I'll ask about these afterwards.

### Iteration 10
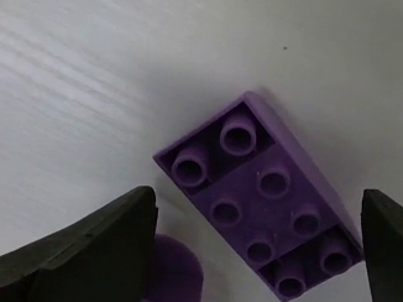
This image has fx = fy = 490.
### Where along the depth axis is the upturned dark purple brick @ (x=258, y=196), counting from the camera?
134 millimetres

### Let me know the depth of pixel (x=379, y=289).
115 millimetres

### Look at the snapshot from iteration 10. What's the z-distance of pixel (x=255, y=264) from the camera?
140 millimetres


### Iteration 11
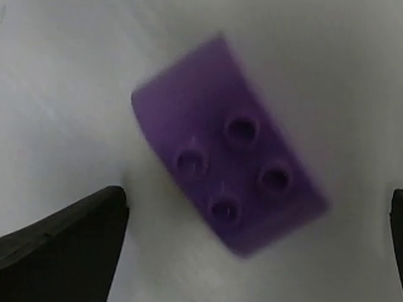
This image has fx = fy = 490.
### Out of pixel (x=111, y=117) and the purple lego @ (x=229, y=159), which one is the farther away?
Pixel (x=111, y=117)

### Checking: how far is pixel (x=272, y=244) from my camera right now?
157 millimetres

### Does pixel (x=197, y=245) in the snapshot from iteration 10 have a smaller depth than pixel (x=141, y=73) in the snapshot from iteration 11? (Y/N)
N

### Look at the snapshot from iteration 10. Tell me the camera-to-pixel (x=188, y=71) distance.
142 millimetres

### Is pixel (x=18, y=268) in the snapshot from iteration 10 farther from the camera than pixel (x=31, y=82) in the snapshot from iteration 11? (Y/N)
N

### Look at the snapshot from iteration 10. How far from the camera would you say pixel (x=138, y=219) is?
136 millimetres

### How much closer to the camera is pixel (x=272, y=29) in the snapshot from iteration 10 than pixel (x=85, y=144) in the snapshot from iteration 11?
20 millimetres

